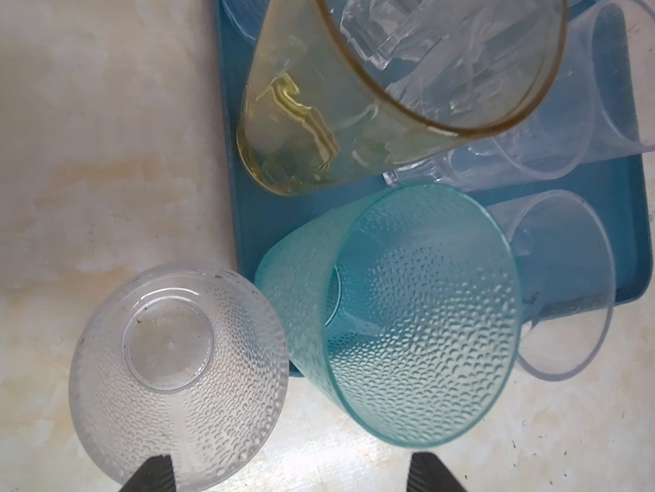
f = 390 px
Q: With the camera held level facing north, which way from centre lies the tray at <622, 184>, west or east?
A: East
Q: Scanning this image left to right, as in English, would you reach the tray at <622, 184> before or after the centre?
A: After
